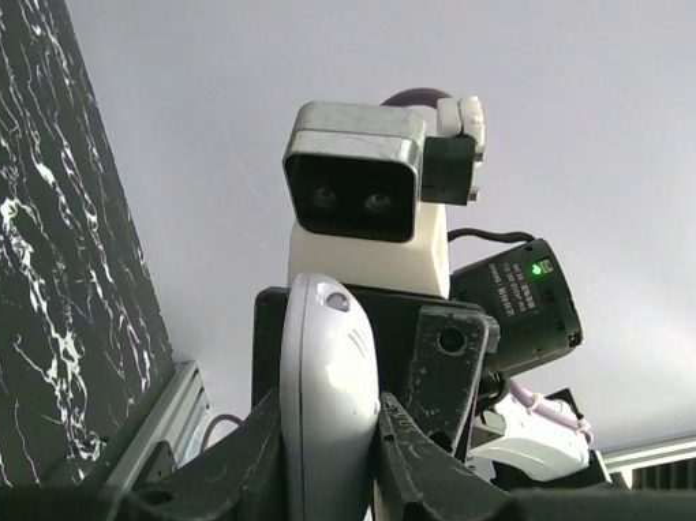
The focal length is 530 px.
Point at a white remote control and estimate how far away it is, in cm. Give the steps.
Pixel: (325, 449)
Edge pixels: (287, 464), (369, 464)
Apparent size = 369 − 287 = 82 px
True size ≈ 1.7 cm
Distance = focal length × true size ÷ apparent size = 530 × 1.7 ÷ 82 = 11.0 cm
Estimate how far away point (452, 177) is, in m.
0.17
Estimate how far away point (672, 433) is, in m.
0.86
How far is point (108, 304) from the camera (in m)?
0.53
